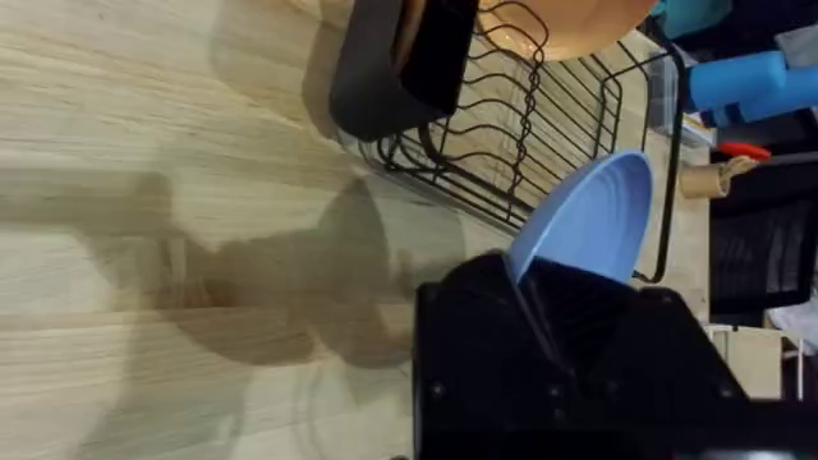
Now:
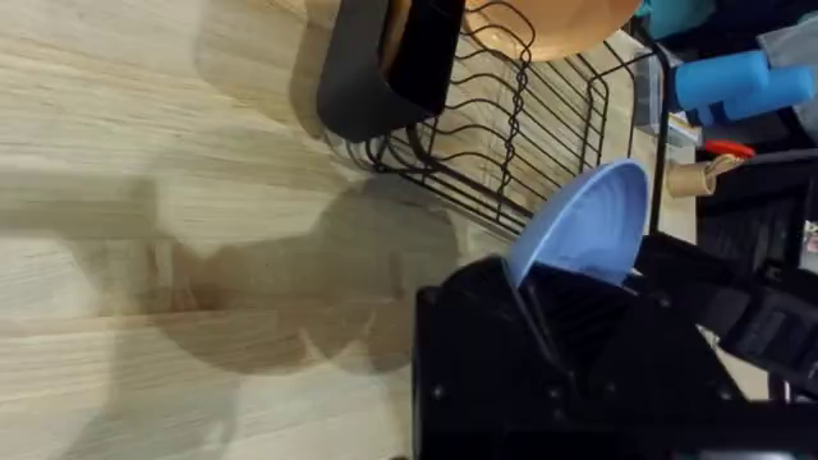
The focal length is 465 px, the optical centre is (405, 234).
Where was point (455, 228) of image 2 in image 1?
[464, 227]
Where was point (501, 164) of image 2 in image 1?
[512, 164]
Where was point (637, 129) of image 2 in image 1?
[650, 130]
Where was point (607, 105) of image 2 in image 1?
[621, 105]
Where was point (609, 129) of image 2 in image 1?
[621, 130]
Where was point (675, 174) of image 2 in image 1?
[688, 175]
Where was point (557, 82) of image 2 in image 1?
[570, 82]
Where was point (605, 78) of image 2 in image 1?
[618, 78]
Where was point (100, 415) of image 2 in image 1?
[115, 408]
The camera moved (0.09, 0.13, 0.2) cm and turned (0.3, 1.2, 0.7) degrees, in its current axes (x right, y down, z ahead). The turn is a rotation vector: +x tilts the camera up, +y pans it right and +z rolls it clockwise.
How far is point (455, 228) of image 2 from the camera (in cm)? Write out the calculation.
Same point in image 1: (464, 227)
Lens distortion: small
Without the rotation = (464, 227) rotated by (-0.3, -1.2, -0.7) degrees = (454, 229)
Shift in x = 454 - 455 = -1 px, too small to triangulate
Estimated depth ≈ 47.9 cm
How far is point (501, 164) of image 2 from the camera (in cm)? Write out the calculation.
Same point in image 1: (512, 164)
Lens distortion: small
Without the rotation = (512, 164) rotated by (-0.3, -1.2, -0.7) degrees = (501, 166)
Shift in y = 166 - 164 = 2 px, too small to triangulate
Estimated depth ≈ 52.6 cm
